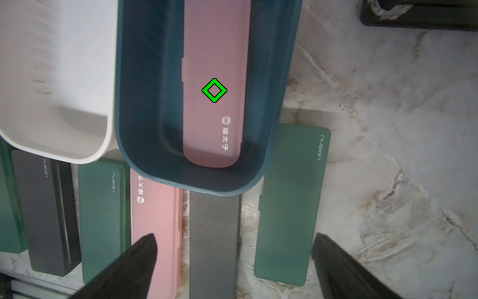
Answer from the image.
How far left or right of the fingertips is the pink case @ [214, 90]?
25 mm to the left

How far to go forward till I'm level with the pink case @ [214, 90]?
around 139 mm

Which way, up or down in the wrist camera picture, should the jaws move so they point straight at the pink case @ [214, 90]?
up

